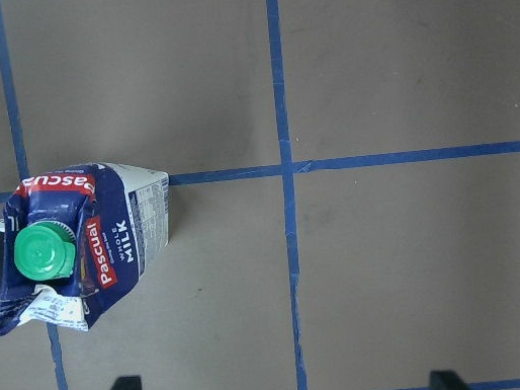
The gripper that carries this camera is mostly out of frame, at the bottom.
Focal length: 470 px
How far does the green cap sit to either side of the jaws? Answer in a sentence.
It comes to 12.0 cm left.
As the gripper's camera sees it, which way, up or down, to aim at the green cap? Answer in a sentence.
It's up.
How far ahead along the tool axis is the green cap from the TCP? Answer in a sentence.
That'd be 9.4 cm.
